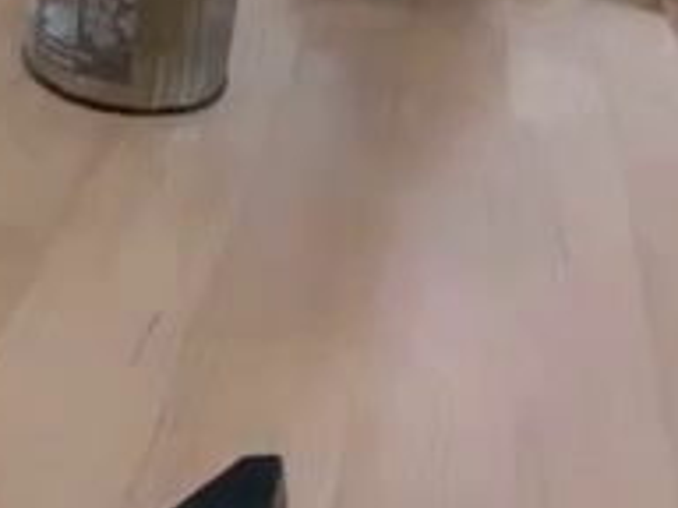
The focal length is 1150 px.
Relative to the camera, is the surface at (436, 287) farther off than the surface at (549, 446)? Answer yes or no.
yes

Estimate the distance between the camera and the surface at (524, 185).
44.2 cm

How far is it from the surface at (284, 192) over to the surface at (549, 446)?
13.7 cm

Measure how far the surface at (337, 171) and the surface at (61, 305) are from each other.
13.1 cm

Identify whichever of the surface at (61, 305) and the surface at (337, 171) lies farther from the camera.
the surface at (337, 171)

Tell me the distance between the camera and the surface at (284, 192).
40.1 cm

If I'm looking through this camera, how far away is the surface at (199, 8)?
41.1 cm

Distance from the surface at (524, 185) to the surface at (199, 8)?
13.7 cm

